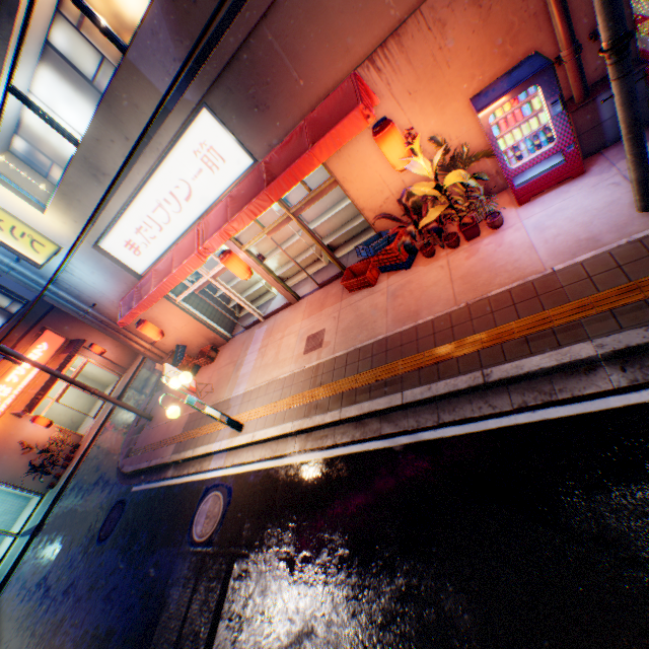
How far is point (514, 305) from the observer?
525cm

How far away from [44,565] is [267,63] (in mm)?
18280

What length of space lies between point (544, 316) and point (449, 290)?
6.21 feet

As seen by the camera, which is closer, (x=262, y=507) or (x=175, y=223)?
(x=262, y=507)

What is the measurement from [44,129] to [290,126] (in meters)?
6.95

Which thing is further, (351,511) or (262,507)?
(262,507)

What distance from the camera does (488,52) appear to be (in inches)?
217

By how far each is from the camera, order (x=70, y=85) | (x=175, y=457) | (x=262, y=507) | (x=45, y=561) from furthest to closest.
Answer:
1. (x=45, y=561)
2. (x=175, y=457)
3. (x=70, y=85)
4. (x=262, y=507)

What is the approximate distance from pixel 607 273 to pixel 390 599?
17.4 ft

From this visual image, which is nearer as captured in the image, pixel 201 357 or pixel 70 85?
pixel 70 85

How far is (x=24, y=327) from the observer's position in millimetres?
18984

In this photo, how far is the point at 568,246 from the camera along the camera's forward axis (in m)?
5.24

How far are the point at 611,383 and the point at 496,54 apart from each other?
18.3 ft

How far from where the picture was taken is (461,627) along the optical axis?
11.7 ft

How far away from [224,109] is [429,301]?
5998 millimetres

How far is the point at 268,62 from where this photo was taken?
6.28 m

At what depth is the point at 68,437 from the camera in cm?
1891

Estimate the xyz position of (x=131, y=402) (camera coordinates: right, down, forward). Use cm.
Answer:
(-1071, 430, 1798)

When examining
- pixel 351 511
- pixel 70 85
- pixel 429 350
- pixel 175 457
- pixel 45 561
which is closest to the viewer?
pixel 351 511

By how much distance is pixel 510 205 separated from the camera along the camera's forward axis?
6730mm

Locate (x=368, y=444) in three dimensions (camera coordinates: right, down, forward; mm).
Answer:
(789, 2148, 5801)

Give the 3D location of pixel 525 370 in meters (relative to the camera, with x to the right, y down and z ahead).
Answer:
(2.81, 0.64, 4.52)

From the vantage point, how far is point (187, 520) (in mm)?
8047
